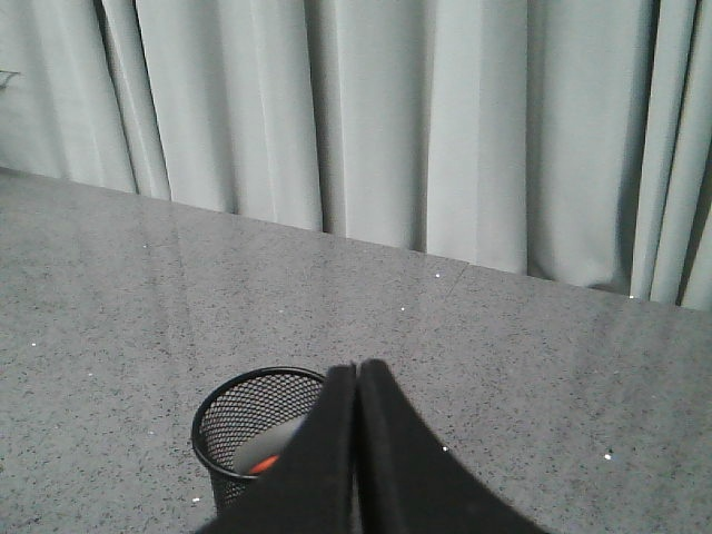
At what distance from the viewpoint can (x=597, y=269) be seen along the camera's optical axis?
0.676m

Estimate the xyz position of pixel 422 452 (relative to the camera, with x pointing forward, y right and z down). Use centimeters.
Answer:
(7.8, 0.9, 2.8)

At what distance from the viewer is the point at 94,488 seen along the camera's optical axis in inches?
14.99

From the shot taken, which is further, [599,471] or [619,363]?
[619,363]

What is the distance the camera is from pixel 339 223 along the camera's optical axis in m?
0.782

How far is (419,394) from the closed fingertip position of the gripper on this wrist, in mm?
366

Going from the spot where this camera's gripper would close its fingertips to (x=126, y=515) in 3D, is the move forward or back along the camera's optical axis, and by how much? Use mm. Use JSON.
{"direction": "forward", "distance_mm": 244}

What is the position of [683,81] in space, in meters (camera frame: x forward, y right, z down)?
(0.536, 0.315, -0.169)

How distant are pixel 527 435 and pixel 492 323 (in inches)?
6.14

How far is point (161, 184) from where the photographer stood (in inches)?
34.28

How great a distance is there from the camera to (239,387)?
0.348 m

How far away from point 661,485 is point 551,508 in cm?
8.5

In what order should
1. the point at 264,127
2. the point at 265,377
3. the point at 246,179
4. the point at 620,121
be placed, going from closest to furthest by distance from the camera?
the point at 265,377
the point at 620,121
the point at 264,127
the point at 246,179

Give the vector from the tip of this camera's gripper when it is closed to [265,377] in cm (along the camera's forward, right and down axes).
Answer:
(23.3, -6.2, 4.7)

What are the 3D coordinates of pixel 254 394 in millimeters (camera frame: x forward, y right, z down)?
(355, -69, 90)

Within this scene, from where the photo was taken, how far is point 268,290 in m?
0.625

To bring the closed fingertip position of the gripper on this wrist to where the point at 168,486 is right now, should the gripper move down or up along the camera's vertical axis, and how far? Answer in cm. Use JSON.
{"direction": "down", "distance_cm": 12.9}

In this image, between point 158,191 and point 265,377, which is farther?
point 158,191

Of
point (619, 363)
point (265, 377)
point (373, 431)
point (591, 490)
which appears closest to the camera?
point (373, 431)

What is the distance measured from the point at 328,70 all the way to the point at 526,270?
0.361 metres

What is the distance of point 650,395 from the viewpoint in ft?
1.536

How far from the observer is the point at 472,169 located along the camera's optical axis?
0.642 m

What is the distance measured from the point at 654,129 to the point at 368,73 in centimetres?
31.7

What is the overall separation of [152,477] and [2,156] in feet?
2.880

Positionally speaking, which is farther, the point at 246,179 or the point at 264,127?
the point at 246,179

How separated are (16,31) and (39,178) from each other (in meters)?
0.242

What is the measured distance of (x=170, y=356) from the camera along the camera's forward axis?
0.516 metres
